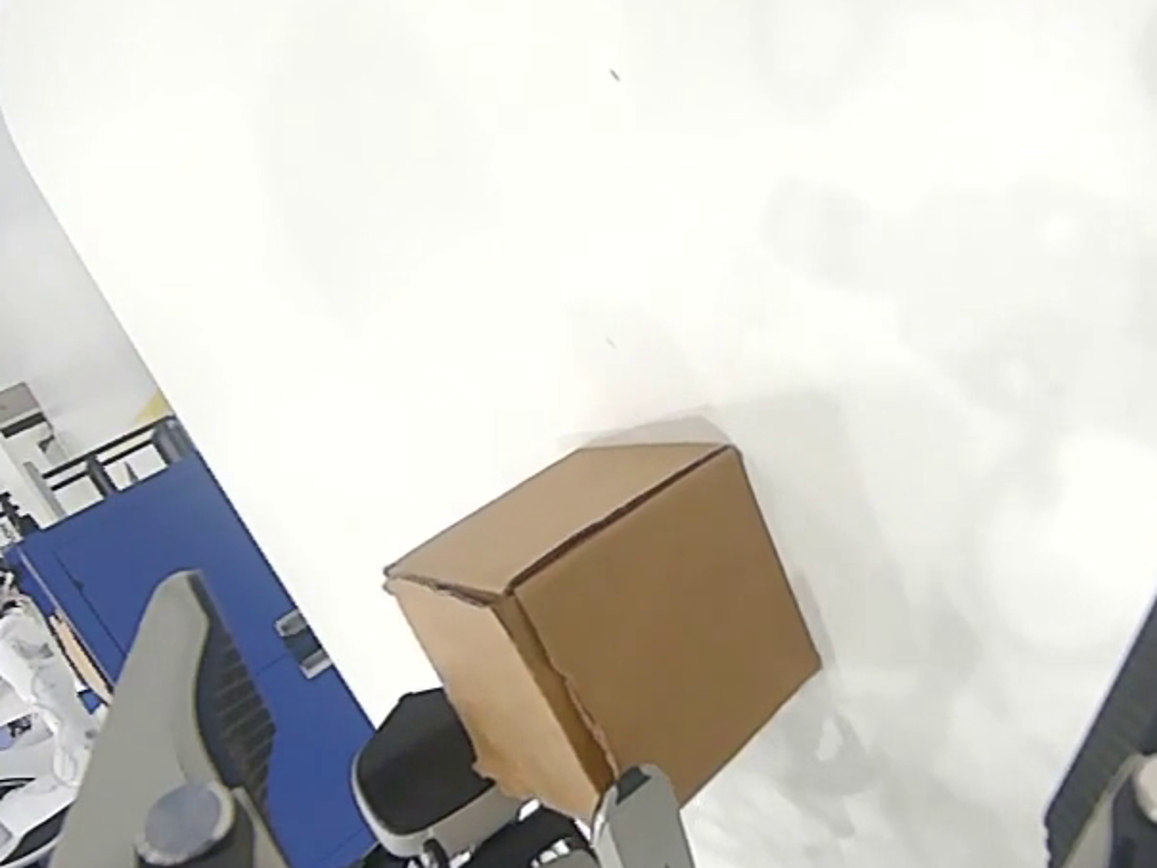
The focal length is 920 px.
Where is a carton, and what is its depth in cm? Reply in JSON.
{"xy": [621, 627], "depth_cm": 24.0}
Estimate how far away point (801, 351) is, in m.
0.22
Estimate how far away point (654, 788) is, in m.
0.22
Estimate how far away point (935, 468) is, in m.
0.21
